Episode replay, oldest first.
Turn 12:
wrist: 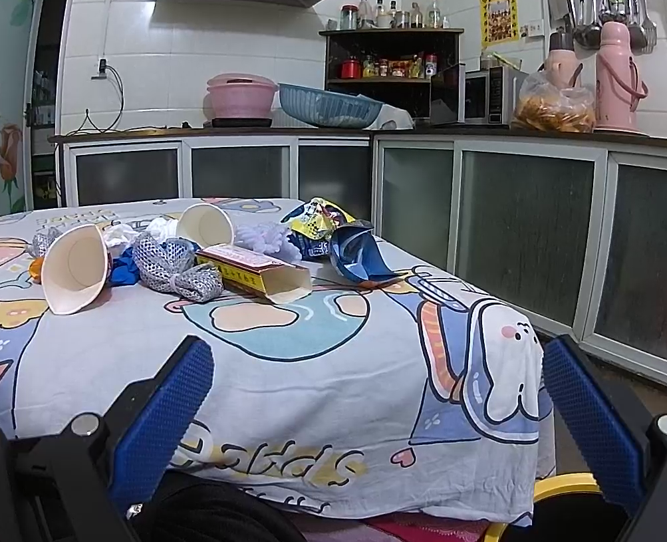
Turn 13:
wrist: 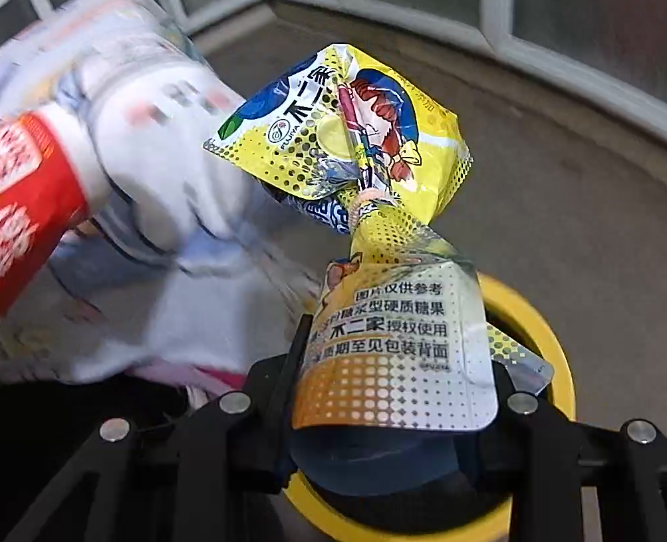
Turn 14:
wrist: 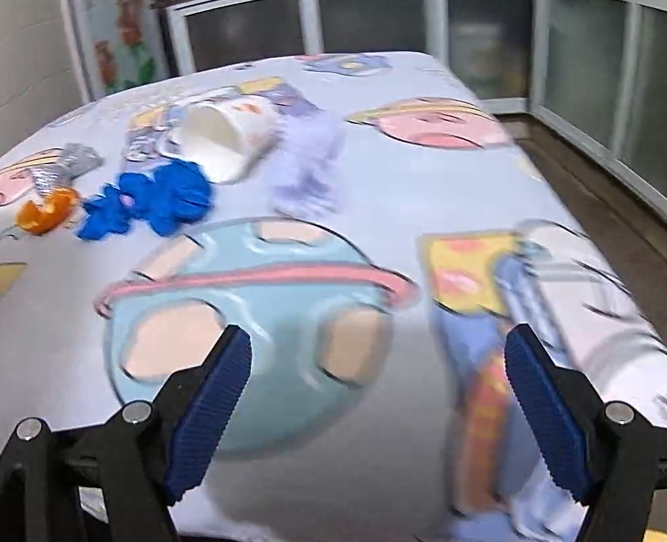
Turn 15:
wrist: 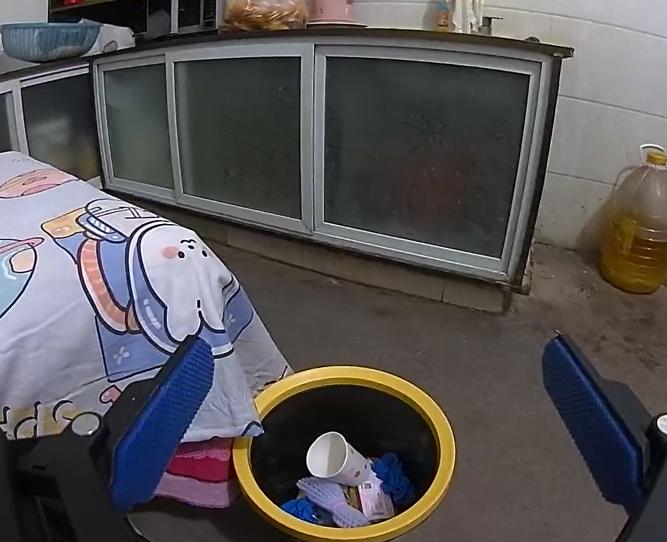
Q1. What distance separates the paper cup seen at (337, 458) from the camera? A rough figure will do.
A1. Looks like 22 inches.

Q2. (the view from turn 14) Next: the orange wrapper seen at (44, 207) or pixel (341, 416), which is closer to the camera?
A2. Pixel (341, 416) is in front.

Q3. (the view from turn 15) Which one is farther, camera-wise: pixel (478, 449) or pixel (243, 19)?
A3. The farther one is pixel (243, 19).

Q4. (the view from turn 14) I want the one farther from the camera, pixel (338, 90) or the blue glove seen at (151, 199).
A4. Pixel (338, 90) is further away.

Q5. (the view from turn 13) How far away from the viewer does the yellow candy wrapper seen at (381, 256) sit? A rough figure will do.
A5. 4 inches.

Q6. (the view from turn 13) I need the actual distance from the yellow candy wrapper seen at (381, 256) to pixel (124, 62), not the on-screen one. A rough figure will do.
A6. 10 inches or so.

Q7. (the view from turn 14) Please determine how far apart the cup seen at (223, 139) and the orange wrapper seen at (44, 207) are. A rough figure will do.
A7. Roughly 8 inches in a straight line.

